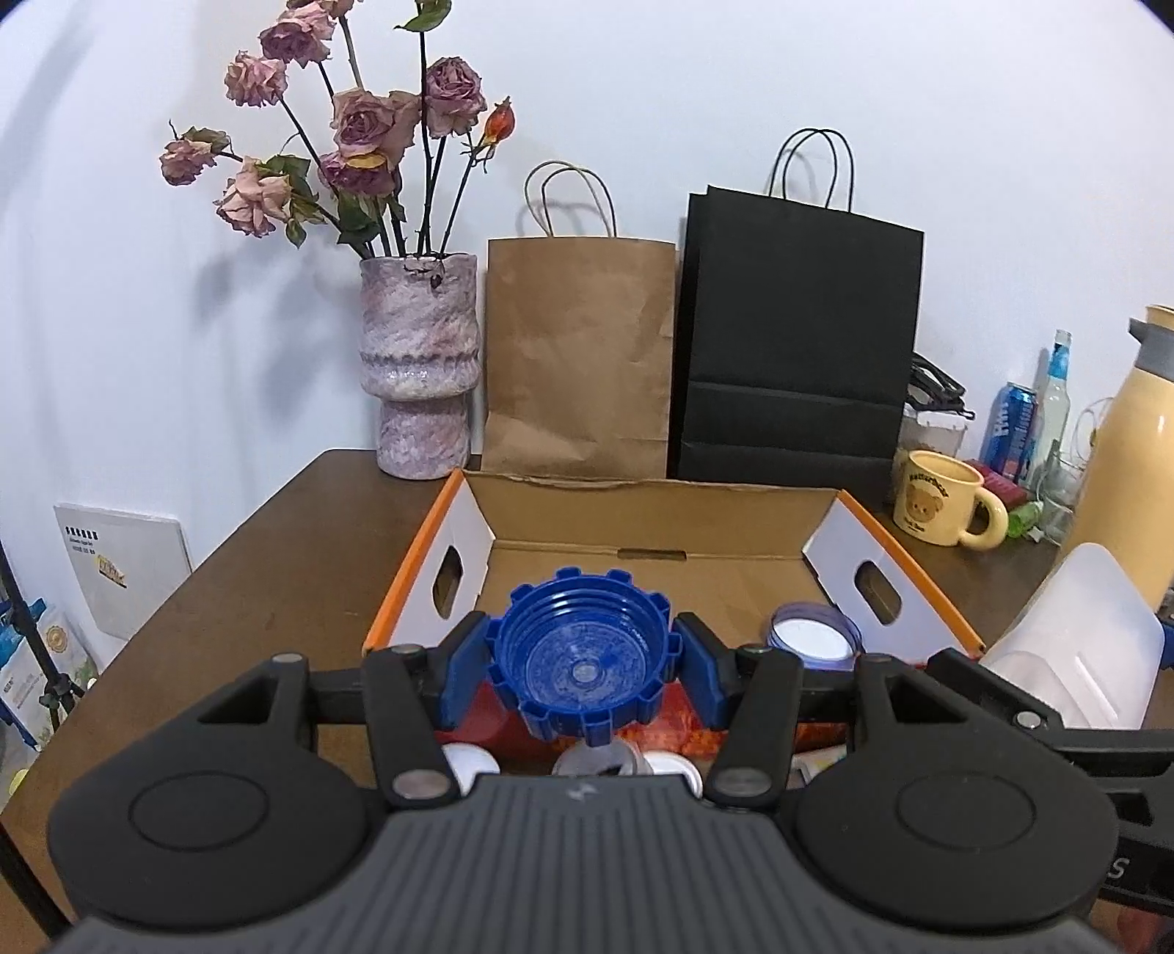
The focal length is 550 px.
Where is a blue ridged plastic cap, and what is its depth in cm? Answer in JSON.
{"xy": [585, 650], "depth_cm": 14.4}
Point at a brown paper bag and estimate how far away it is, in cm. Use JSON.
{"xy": [577, 312], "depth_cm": 55.3}
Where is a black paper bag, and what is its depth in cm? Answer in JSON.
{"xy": [797, 310], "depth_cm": 49.8}
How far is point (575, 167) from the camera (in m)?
0.540
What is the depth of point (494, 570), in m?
0.421
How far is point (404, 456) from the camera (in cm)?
56.5
